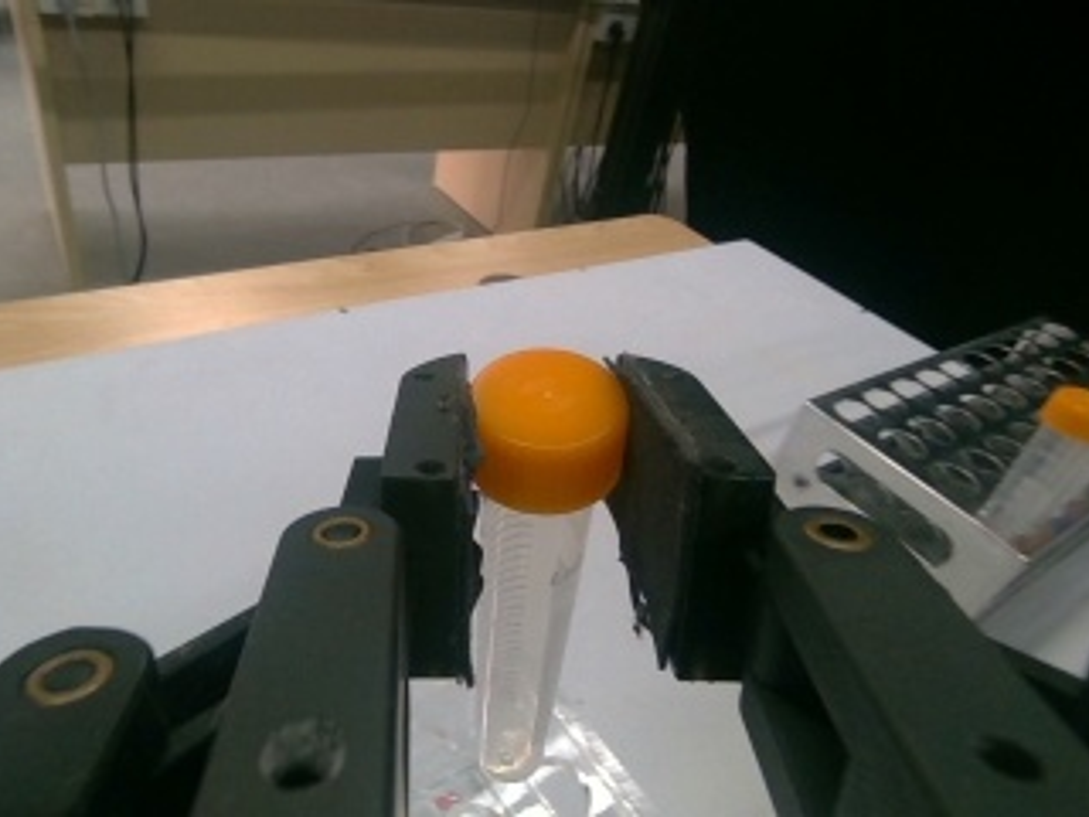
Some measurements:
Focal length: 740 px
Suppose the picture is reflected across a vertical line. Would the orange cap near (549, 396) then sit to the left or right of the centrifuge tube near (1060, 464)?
right

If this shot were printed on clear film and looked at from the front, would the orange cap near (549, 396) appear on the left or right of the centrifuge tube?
left

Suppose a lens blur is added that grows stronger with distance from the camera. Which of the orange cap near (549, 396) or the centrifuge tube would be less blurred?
the orange cap

